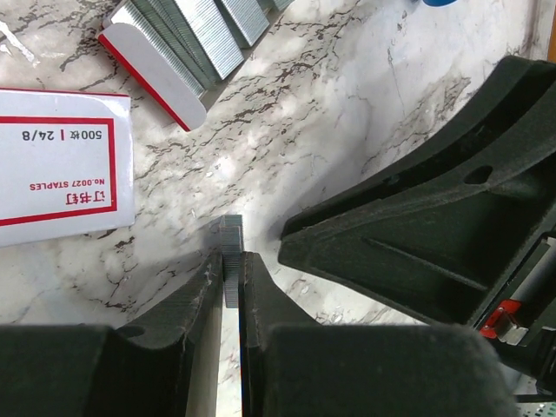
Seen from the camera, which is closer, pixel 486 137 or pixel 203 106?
pixel 203 106

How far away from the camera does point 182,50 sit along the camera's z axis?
11.5 centimetres

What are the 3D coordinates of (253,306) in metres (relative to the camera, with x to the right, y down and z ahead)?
(-0.006, 0.023, 0.089)

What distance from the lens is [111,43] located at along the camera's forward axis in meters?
0.098

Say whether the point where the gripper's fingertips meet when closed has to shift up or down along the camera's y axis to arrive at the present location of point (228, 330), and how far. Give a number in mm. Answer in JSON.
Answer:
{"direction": "down", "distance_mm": 35}

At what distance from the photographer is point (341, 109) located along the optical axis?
0.188 metres

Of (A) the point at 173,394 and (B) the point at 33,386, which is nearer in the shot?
(B) the point at 33,386

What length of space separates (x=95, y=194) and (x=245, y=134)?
0.065 meters

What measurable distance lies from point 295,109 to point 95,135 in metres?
0.091

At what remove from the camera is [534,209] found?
0.429ft

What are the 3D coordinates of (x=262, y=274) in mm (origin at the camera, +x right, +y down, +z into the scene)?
(-5, 20, 114)

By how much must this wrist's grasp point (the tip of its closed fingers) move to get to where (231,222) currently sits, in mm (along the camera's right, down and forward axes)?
(-1, -15, 3)

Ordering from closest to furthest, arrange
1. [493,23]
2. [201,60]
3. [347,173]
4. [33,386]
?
1. [33,386]
2. [201,60]
3. [347,173]
4. [493,23]

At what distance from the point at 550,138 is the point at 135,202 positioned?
0.432 feet

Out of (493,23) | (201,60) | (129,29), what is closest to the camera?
(129,29)

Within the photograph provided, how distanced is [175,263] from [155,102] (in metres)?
0.059

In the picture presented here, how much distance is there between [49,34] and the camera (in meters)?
0.096

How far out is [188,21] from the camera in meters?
0.114

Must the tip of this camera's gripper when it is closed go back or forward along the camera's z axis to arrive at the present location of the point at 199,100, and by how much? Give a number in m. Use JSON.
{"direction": "back", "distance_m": 0.026}

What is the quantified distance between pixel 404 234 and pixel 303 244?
39 millimetres

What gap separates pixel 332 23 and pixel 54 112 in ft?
0.414

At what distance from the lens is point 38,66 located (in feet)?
0.315

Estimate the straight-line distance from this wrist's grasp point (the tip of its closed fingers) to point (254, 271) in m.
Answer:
0.033

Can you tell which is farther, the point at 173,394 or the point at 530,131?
the point at 530,131

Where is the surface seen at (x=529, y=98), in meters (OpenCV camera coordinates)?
(0.093, -0.041, 0.146)

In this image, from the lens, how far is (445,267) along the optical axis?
5.80 inches

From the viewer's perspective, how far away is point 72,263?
0.114 meters
